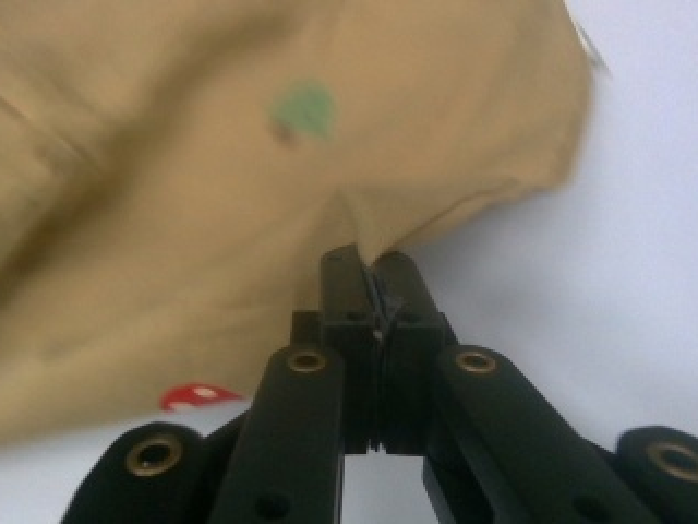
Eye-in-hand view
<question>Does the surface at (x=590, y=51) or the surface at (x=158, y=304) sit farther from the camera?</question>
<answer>The surface at (x=590, y=51).</answer>
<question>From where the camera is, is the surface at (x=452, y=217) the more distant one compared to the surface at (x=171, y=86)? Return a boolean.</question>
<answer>False</answer>
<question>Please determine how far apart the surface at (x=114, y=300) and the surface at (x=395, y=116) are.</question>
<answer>Approximately 129 millimetres.</answer>
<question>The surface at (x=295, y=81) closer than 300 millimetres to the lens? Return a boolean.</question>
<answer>True</answer>
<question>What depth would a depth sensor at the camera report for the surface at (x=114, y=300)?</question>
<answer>Approximately 164 millimetres.</answer>
